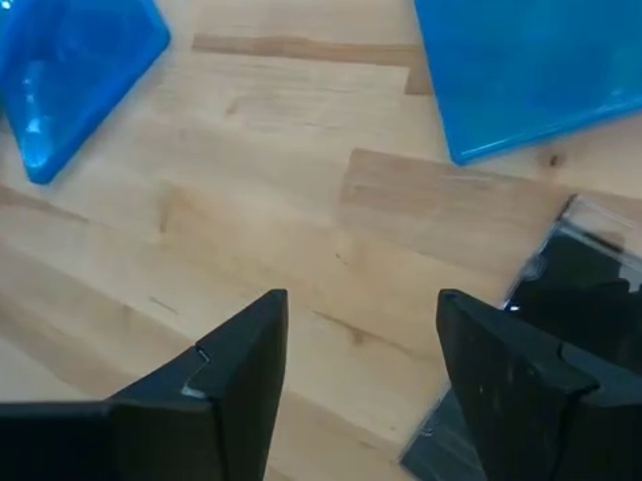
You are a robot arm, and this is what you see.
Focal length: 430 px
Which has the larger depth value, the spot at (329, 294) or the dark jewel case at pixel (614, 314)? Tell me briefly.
That's the spot at (329, 294).
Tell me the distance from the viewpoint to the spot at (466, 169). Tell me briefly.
That's 7.8 inches.
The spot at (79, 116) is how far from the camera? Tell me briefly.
I'd say 13.3 inches.
